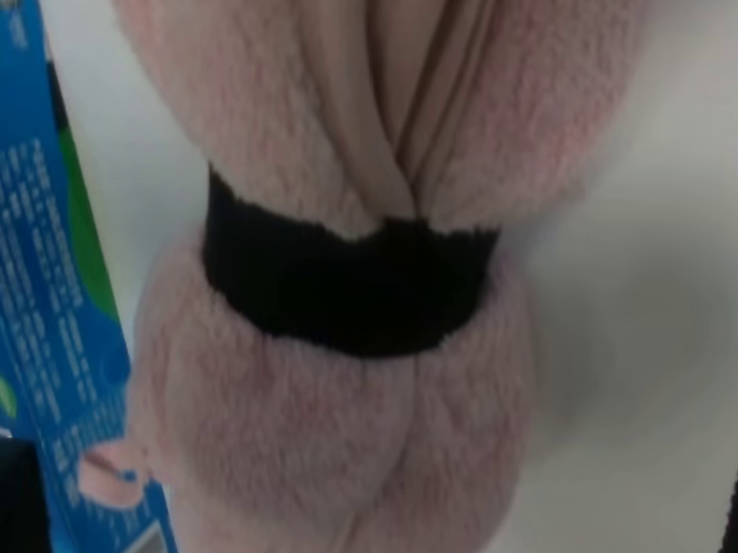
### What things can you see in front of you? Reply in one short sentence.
I can see a fuzzy pink plush item with a black band around it, and a blue printed package on a white surface.

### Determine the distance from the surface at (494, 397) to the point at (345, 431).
36 mm

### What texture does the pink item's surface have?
Soft, fuzzy and plush

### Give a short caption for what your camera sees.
Pink plush item cinched by a black band

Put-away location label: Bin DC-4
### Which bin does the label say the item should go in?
Bin DC-4

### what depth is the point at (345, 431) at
152 mm

